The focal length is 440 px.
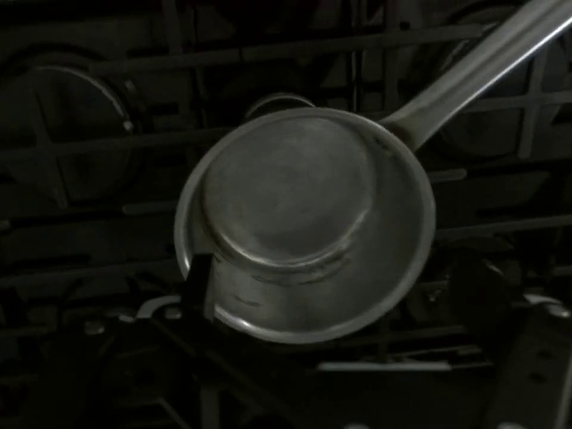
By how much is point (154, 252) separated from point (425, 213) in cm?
24.4

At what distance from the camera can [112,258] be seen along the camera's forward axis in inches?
15.57

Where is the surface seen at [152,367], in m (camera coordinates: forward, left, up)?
(0.112, 0.035, -0.040)

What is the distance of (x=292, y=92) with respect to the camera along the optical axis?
0.364 m

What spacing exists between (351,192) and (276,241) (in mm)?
69

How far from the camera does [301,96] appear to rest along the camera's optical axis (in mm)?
364

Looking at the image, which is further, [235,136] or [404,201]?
[404,201]

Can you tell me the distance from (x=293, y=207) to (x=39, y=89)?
0.719 ft

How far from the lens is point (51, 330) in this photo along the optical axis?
416 millimetres

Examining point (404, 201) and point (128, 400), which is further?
point (404, 201)

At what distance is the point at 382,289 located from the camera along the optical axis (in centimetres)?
29.9

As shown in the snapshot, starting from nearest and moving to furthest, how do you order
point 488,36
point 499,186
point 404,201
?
point 488,36 < point 404,201 < point 499,186

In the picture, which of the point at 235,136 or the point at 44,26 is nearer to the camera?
the point at 235,136

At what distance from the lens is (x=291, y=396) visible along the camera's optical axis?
78 millimetres

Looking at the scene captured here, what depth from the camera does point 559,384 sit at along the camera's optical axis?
0.086 m

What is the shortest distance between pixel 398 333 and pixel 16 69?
0.404 meters

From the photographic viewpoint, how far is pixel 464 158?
0.383 metres

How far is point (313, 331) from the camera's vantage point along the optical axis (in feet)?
0.966

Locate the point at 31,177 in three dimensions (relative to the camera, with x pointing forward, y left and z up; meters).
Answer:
(0.339, 0.206, 0.030)

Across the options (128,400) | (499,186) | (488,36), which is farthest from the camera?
(499,186)

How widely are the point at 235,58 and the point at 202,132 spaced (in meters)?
0.058

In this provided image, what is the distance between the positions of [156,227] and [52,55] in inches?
6.39

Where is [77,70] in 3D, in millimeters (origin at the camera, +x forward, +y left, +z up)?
(328, 162, 112)
